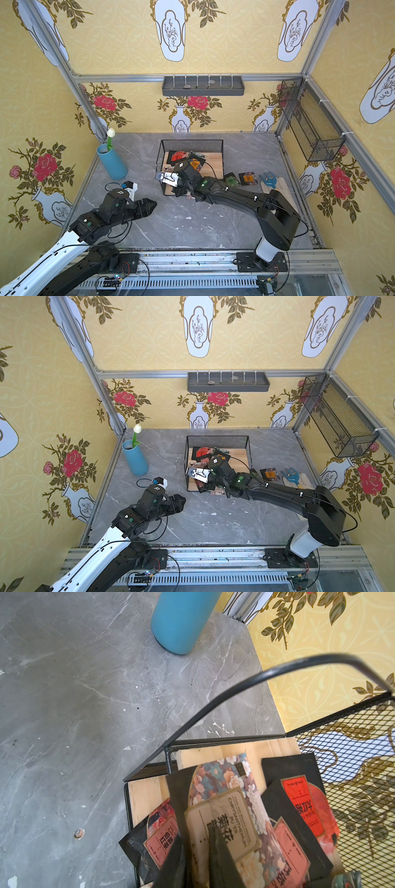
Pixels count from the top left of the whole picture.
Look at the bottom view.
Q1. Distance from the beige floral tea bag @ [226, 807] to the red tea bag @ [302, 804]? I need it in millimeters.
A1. 90 mm

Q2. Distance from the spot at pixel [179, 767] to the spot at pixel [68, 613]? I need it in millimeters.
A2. 332 mm

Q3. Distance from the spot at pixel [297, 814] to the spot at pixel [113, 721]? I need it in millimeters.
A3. 256 mm

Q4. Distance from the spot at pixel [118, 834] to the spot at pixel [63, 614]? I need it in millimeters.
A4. 325 mm

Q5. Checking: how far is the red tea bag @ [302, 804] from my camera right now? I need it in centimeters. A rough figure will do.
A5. 15 cm

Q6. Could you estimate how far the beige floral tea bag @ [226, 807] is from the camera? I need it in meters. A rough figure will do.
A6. 0.10 m

